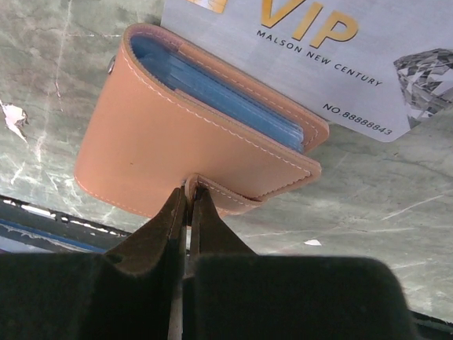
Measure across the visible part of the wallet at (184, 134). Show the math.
True span ≈ 7.9 cm
Edges: (98, 101), (308, 182)
Span in the image = √((308 - 98)² + (182 - 101)²) = 225 px
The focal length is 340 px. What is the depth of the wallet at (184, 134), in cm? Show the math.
Depth = focal length · true span / span in the image = 340 · 7.9 / 225 = 11.9 cm
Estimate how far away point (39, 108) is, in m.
0.158
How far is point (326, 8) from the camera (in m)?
0.083
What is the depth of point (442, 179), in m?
0.126
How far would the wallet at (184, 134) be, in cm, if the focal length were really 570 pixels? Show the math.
Depth = focal length · true span / span in the image = 570 · 7.9 / 225 = 20.0 cm
